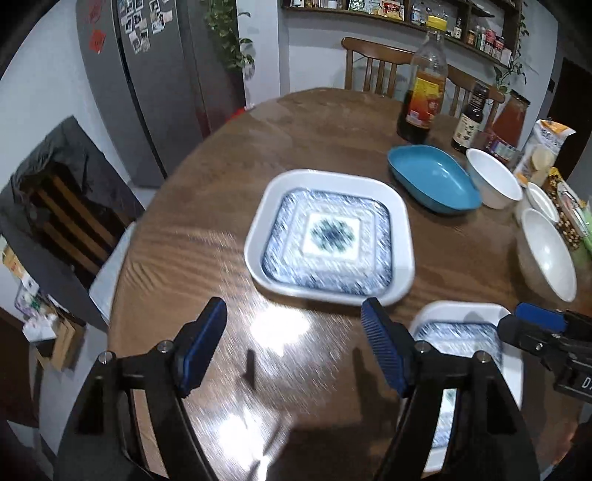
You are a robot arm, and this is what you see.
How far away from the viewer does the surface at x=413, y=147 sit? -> It's roughly 28.1 cm from the lens.
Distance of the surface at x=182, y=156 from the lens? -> 109.2 cm or so.
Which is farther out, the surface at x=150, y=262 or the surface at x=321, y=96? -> The surface at x=321, y=96, by depth.
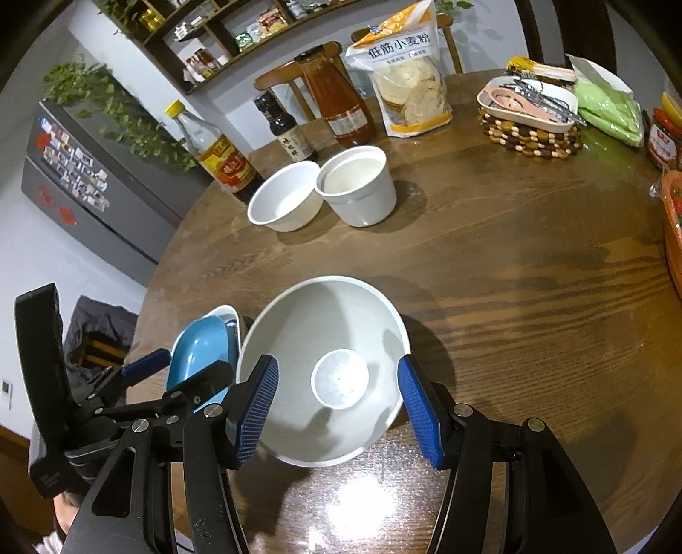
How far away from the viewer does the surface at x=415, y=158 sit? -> It's roughly 30.9 cm from the lens.
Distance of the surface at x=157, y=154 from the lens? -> 94.9 cm or so.
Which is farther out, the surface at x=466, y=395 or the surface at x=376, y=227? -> The surface at x=376, y=227, by depth.
